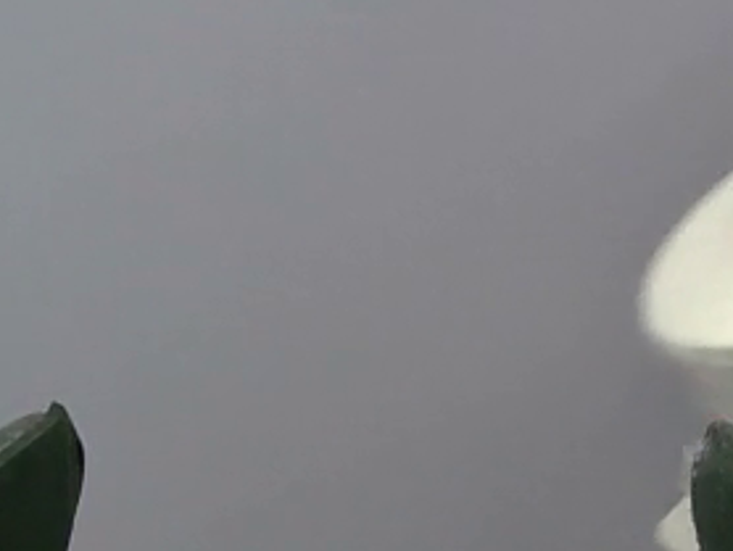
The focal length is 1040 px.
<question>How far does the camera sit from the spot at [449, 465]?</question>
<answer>Approximately 447 mm.</answer>
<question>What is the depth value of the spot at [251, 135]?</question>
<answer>Approximately 418 mm.</answer>
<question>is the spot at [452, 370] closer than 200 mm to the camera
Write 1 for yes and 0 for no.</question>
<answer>0</answer>
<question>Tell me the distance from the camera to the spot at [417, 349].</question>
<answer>Approximately 440 mm.</answer>
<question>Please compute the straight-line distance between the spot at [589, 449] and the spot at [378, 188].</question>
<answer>Approximately 153 mm.</answer>
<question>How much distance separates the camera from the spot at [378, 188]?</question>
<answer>Approximately 433 mm.</answer>
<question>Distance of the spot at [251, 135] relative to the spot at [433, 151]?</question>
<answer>Approximately 77 mm.</answer>
